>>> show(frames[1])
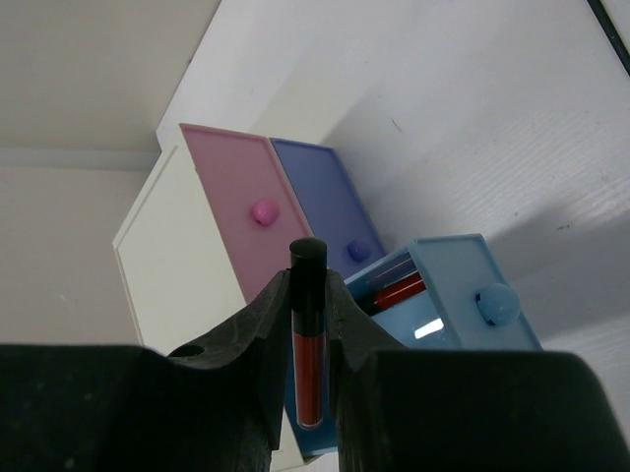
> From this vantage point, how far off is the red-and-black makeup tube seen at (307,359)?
0.160 metres
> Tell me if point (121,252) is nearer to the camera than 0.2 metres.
no
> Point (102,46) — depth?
0.492 metres
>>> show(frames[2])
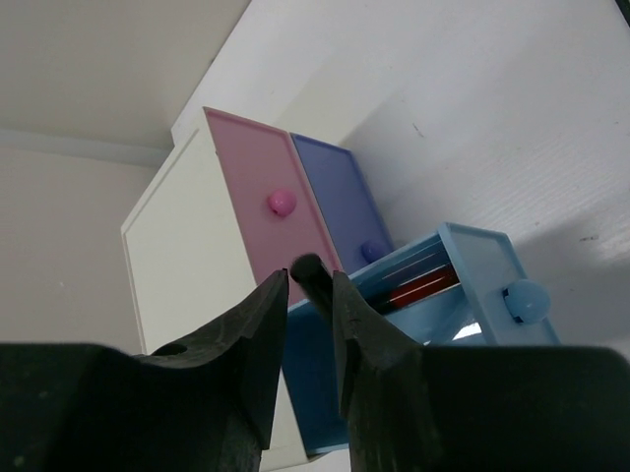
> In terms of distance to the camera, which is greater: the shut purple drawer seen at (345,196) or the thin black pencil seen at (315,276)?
the shut purple drawer
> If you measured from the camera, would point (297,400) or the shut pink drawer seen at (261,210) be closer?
point (297,400)
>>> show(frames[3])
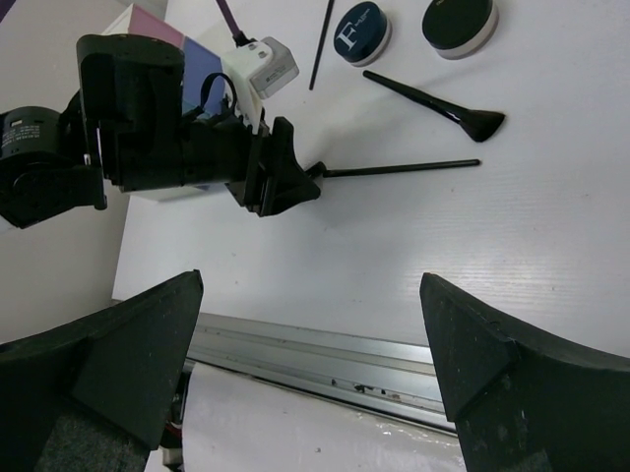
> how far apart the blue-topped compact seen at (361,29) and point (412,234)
0.236 metres
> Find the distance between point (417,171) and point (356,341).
0.176 metres
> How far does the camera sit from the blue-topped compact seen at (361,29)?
0.418 metres
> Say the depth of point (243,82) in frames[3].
0.301 metres
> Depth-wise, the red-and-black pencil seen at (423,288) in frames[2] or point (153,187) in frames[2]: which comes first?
the red-and-black pencil seen at (423,288) in frames[2]
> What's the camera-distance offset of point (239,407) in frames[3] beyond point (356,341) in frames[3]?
0.072 metres
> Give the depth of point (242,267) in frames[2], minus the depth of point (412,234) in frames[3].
-0.132 metres
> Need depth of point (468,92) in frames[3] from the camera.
0.348 metres
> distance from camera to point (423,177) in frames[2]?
0.326 metres
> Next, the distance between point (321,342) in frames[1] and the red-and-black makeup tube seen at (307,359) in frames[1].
0.010 metres
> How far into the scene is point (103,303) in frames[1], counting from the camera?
0.532 metres
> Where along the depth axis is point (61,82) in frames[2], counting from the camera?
0.518 metres
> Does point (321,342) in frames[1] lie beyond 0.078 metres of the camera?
yes
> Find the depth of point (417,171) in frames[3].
0.367 metres
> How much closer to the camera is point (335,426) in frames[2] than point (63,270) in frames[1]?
0.324 metres
